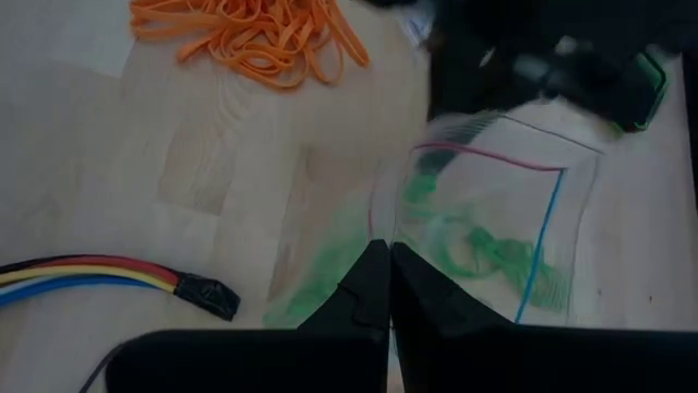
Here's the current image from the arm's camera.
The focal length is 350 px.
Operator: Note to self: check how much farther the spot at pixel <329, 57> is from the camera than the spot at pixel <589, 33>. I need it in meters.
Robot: 0.156
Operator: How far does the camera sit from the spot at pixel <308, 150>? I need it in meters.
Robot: 0.272
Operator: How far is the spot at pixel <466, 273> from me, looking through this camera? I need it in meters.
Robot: 0.295
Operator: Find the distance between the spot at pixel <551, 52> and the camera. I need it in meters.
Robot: 0.185
